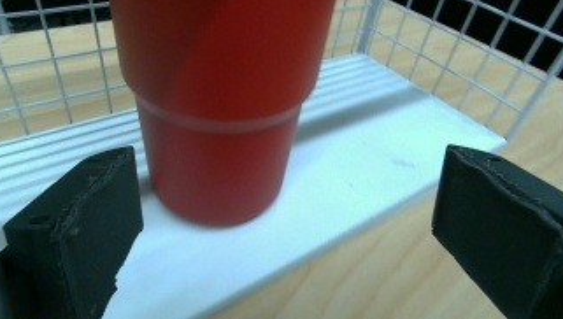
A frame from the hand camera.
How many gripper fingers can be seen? Two gripper fingers can be seen.
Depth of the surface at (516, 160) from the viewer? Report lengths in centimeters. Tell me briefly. Maybe 30.8 centimeters.
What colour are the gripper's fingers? The gripper's fingers are black.
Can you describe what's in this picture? A red cup-like object stands on a white board in front of a wire mesh, on a wood-grained surface, with two black gripper fingers at the sides.
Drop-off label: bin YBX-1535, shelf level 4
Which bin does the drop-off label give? Bin YBX-1535.
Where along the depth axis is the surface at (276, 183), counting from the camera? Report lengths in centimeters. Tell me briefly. 19.7 centimeters from the camera.
